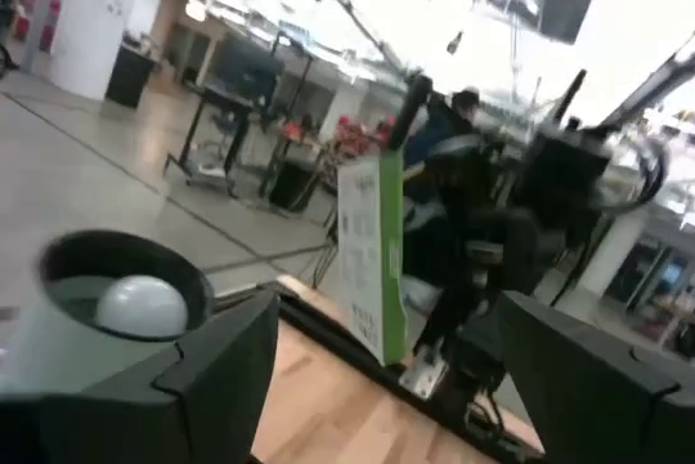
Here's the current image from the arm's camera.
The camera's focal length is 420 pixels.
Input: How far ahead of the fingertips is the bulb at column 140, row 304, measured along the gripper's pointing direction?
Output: 14.6 centimetres
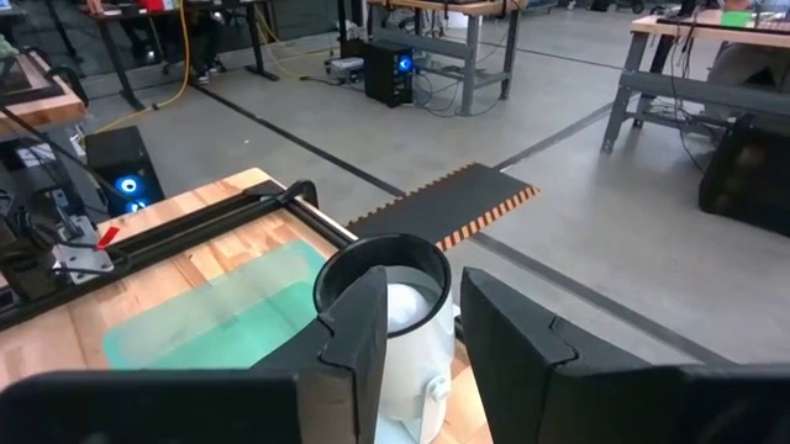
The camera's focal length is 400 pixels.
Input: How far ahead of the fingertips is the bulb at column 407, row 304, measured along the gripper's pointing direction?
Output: 16.6 centimetres
